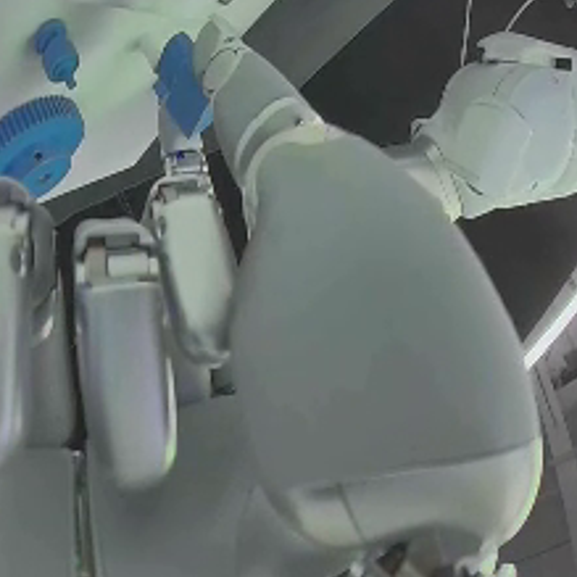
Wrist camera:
Query: Find the real distance, not the image one, between the blue peg at (51,48) and the gear at (30,143). No need to be exact.
Result: 5 cm
Query: Between the gear at (30,143) and the blue peg at (51,48), what's closest to the camera?
Result: the blue peg
Query: Work out how far the spot at pixel (117,43) is from the camera's viewpoint. No need to be exact.
Result: 14 cm
Query: Check whether the distance from the camera to the spot at pixel (575,325) is below 400 cm. Return a boolean.
Result: true
Query: What's the depth of the spot at pixel (512,272) in this frame? No need to be exact.
Result: 108 cm
Query: The spot at pixel (549,272) from the spot at pixel (575,325), distance? No need to be exact.
Result: 237 cm
Query: From the spot at pixel (570,264), how far is the spot at pixel (520,280)? No need to be exact.
Result: 28 cm
Query: How do the spot at pixel (570,264) and the spot at pixel (183,9) compare, which is closer to the camera?
Result: the spot at pixel (183,9)
